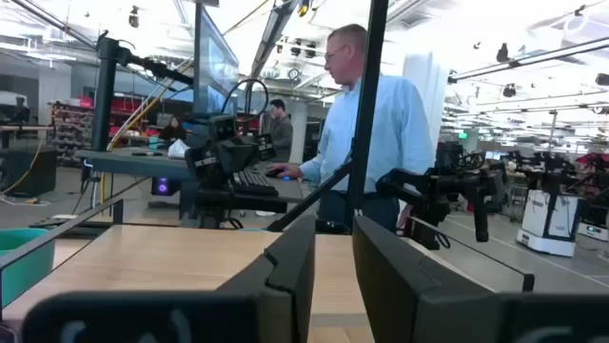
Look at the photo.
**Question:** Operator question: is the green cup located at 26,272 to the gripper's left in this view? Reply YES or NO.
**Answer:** YES

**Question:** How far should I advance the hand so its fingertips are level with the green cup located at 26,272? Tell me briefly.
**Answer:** Looks like 18.1 centimetres.

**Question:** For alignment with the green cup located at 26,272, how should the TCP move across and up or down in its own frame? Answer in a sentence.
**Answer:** It's 31.9 centimetres left and 15.9 centimetres down in the gripper's frame.

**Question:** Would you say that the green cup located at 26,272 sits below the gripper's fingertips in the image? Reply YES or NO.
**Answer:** YES.

